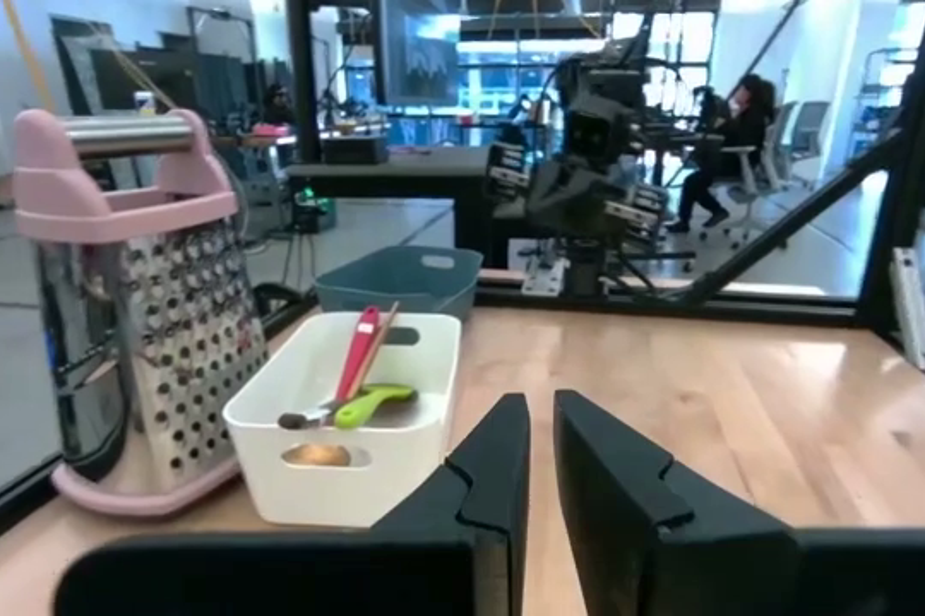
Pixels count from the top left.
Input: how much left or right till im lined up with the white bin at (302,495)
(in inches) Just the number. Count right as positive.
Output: -5.0
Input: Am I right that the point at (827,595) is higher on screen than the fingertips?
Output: no
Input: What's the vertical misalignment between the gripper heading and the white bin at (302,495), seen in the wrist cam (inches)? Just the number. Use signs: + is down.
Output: 6.9
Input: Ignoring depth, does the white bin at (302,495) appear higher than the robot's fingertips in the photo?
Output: no
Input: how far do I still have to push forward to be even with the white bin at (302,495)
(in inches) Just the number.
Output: 7.8
